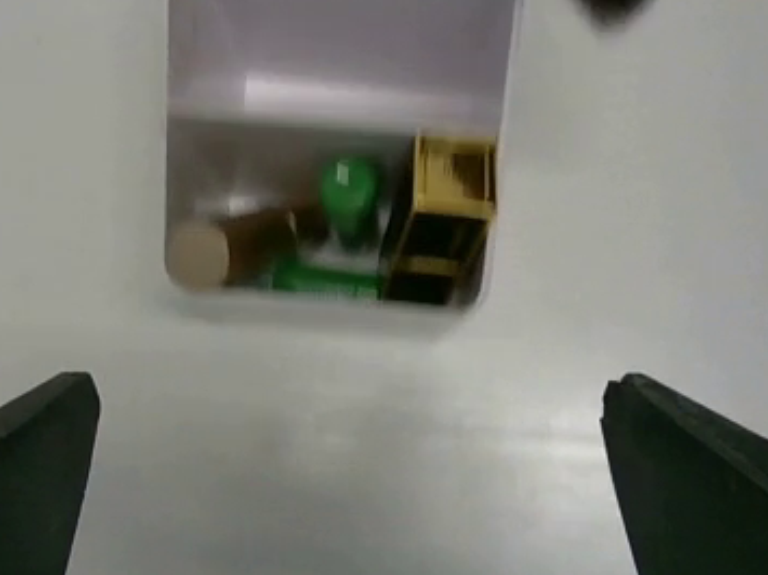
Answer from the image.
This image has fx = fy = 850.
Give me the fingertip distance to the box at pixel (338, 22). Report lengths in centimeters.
16.6 centimetres

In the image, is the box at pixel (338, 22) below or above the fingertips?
above

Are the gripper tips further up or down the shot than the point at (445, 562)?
up

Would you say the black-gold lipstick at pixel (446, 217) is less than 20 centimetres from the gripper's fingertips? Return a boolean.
true

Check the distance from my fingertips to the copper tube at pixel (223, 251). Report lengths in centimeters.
9.6 centimetres

